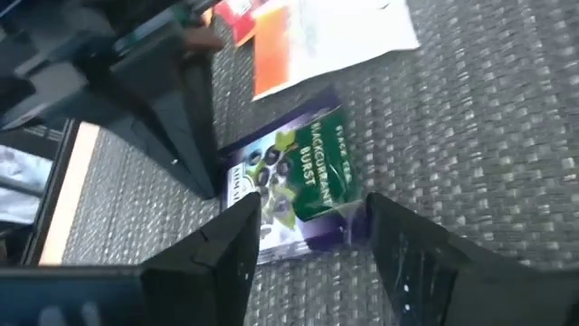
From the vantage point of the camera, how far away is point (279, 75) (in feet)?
0.504

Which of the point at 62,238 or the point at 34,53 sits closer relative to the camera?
the point at 34,53

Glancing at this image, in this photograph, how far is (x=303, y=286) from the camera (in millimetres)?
115

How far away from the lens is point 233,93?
176 mm

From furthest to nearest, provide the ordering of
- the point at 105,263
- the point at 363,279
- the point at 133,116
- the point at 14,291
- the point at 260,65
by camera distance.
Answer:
the point at 105,263, the point at 260,65, the point at 133,116, the point at 363,279, the point at 14,291

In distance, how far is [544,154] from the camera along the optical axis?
0.087 meters

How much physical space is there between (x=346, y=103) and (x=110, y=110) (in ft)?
0.346

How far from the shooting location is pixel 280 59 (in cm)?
15.5

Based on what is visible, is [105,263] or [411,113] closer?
[411,113]

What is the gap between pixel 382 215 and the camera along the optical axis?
3.84 inches

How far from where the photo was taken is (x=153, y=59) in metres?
0.118

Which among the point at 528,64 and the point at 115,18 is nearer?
the point at 528,64

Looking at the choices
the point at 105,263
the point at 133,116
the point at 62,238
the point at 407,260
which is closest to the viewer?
the point at 407,260

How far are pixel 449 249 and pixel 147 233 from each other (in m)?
0.168

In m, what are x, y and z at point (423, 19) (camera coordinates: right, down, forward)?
(0.056, -0.060, 0.122)

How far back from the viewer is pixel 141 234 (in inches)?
7.18

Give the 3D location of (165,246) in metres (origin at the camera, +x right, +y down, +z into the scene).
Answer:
(-0.070, 0.047, 0.167)

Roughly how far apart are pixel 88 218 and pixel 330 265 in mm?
204

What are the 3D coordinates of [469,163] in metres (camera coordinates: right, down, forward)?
(0.060, 0.000, 0.097)

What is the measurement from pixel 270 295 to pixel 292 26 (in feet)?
0.430

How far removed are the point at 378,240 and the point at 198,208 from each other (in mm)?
101

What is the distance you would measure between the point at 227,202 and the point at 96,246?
128 mm

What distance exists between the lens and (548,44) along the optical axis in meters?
0.095
